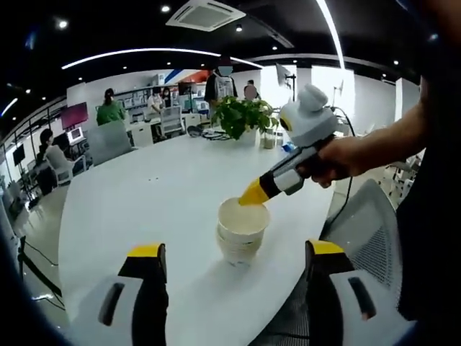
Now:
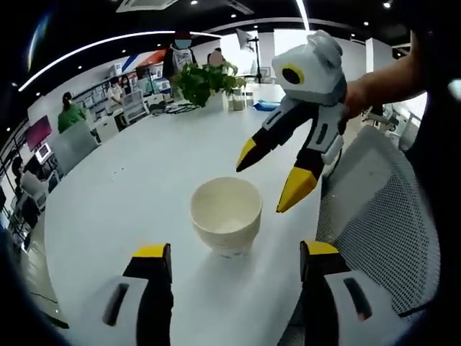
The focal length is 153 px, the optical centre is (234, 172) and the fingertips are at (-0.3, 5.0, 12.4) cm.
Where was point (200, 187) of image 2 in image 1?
[225, 202]
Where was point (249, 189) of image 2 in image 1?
[261, 209]
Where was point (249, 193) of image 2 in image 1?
[261, 211]
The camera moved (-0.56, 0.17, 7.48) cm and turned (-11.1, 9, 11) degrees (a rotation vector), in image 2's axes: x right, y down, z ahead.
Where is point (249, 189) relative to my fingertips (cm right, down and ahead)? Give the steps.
In image 1: (261, 209)
Lens distortion: too large to triangulate
Depth by eye ≈ 16.4 cm
Right of the camera = (x − centre x) × depth ÷ focal length = (249 − 234) × 16.4 ÷ 153 = 1.6 cm
Down from the camera = (y − centre y) × depth ÷ focal length = (189 − 172) × 16.4 ÷ 153 = 1.8 cm
From the fingertips = (right, down, depth) − fingertips = (1.6, 1.8, 16.4) − (-0.3, 5.0, 12.4) = (1.9, -3.2, 4.0) cm
Between the fingers? no
